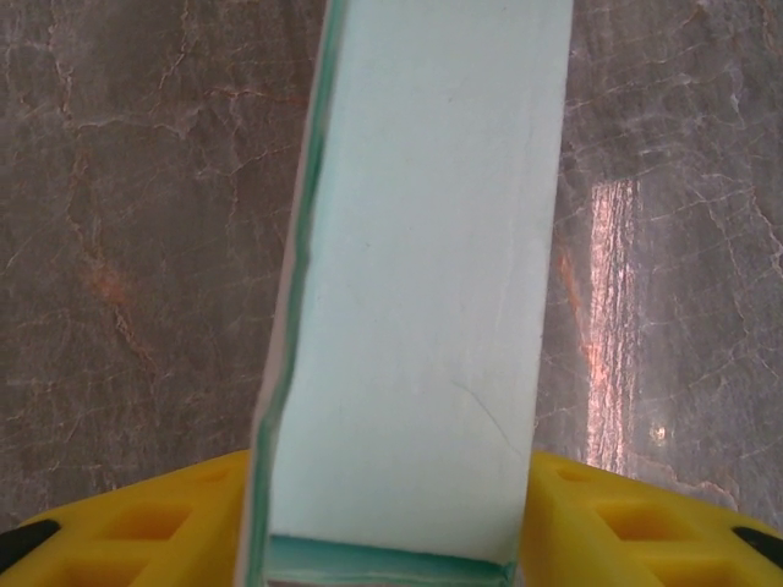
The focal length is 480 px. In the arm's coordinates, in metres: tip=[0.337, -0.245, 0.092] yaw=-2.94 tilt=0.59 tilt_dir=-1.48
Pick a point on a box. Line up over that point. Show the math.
Box: at (422, 281)
Where the gripper would land: (391, 472)
Offset right in the picture ≈ 0.004 m
Offset up in the picture ≈ 0.033 m
Picture right, in the arm's axes = (cos(yaw), sin(yaw)) = (cos(-2.94), sin(-2.94)) = (-0.980, -0.200)
Picture up, in the arm's axes = (-sin(yaw), cos(yaw)) = (0.200, -0.980)
Move = offset right × picture right + offset up × picture up = 0.004 × (-0.980, -0.200) + 0.033 × (0.200, -0.980) = (0.003, -0.033) m
New position = tip + move = (0.337, -0.245) + (0.003, -0.033) = (0.340, -0.278) m
Length of the move = √(0.003² + (-0.033)²) = 0.033 m
Already lined up (within 0.02 m)? 0.033 ≥ 0.02, so no
